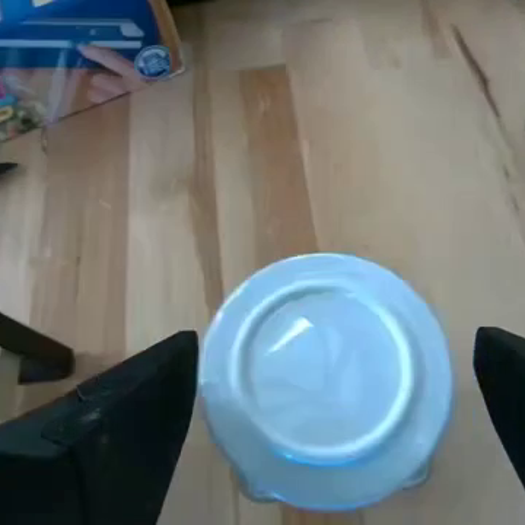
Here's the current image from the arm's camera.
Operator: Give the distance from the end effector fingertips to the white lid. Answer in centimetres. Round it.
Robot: about 3 cm
